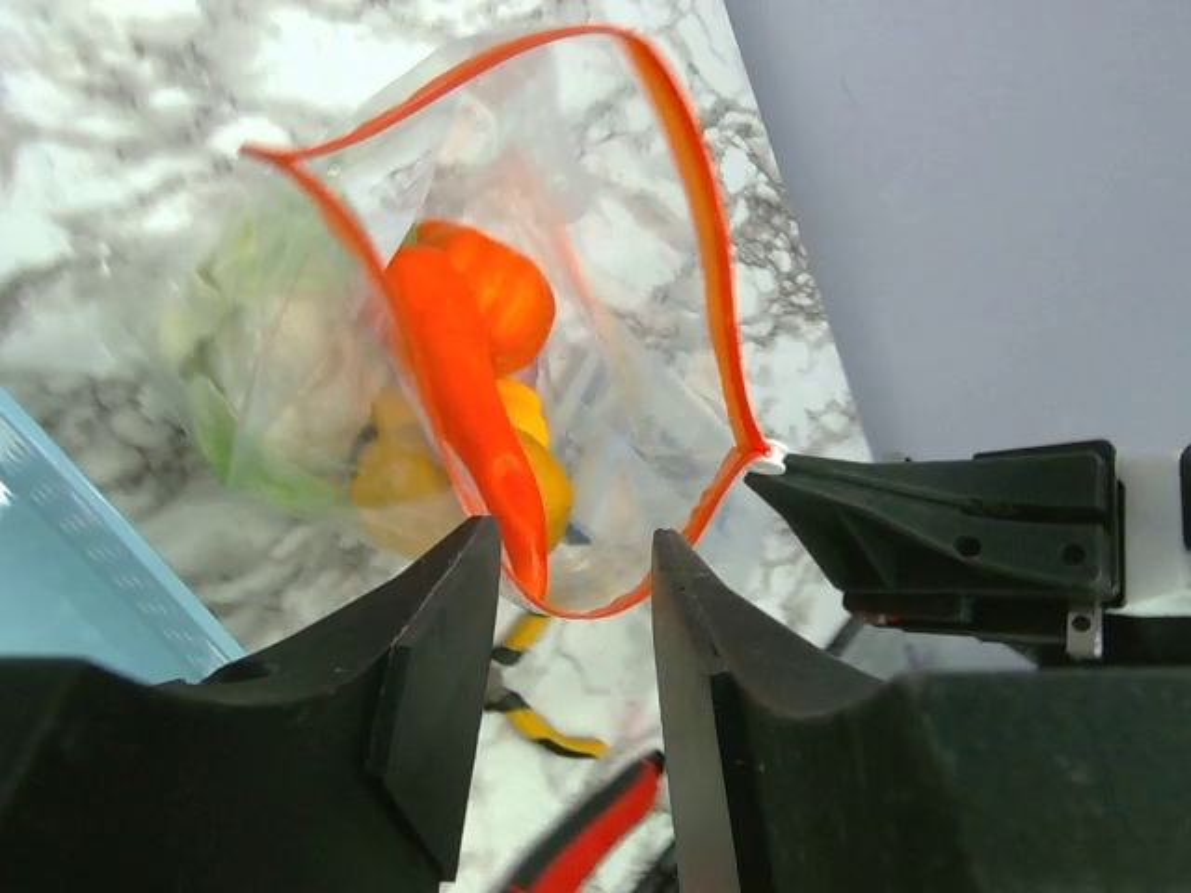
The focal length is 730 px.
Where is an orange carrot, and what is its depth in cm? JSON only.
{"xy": [432, 302], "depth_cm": 25.9}
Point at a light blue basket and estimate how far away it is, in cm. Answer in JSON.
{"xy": [88, 594], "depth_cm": 30.8}
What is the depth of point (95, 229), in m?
0.33
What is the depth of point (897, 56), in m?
0.63
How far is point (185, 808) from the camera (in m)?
0.04
